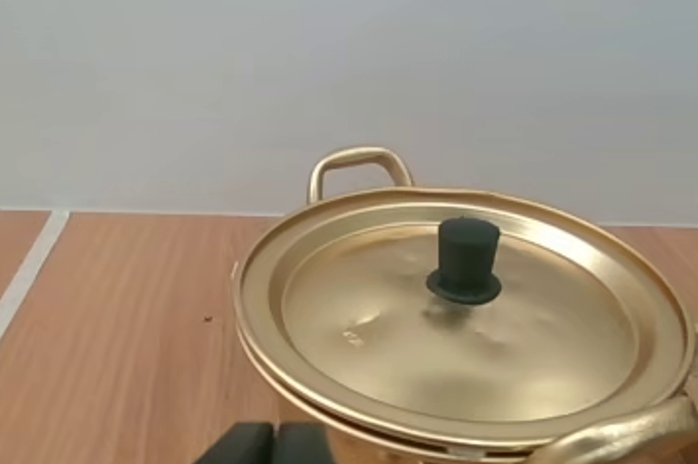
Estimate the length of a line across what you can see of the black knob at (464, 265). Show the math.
True span: about 3.2 cm
Endpoints: (464, 217), (464, 303)
Span in pixels = 303 - 217 = 86 px
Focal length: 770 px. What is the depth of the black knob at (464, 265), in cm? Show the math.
Distance = focal length * true span / span in pixels = 770 * 3.2 / 86 = 28.7 cm
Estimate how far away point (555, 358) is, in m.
0.258
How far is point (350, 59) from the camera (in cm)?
44.7
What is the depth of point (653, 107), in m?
0.470
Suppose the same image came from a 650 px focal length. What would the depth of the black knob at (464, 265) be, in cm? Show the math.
Distance = focal length * true span / span in pixels = 650 * 3.2 / 86 = 24.2 cm
